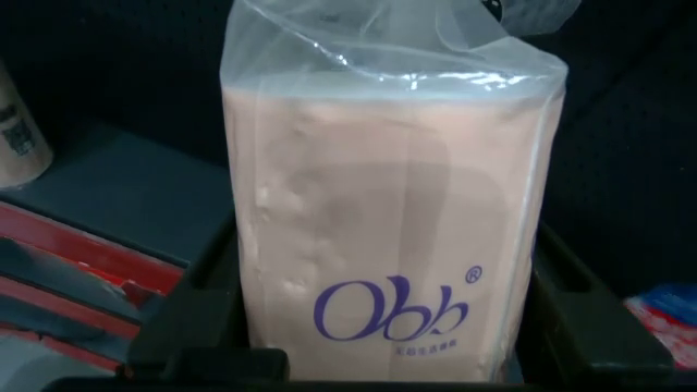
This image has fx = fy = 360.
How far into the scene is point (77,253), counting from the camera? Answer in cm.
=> Approximately 38.2 cm.
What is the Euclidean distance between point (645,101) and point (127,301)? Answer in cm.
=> Straight line: 89.1 cm.
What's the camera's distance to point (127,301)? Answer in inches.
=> 27.6 in or so.
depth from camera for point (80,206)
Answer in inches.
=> Point (80,206) sits about 15.3 in away.
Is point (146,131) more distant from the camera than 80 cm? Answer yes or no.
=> No.
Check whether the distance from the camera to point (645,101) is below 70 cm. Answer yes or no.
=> Yes.
